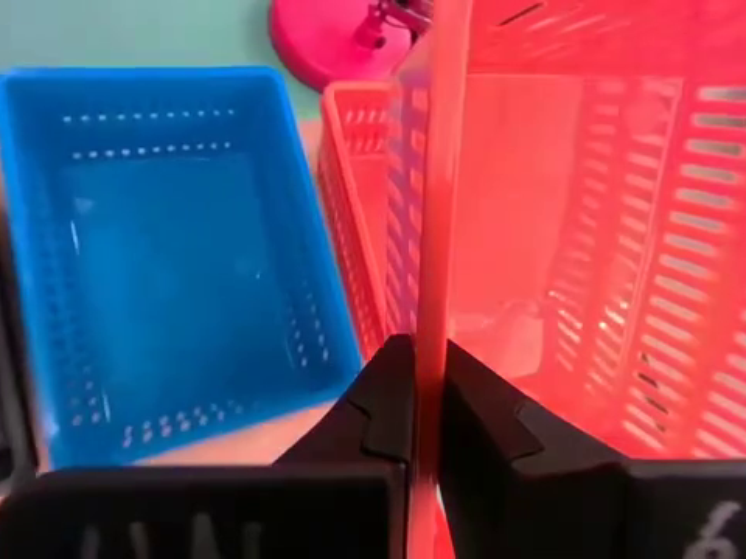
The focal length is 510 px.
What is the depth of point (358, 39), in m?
0.488
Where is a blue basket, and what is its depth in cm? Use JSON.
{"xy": [191, 340], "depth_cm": 25.2}
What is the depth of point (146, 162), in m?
0.265
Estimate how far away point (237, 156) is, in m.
0.280
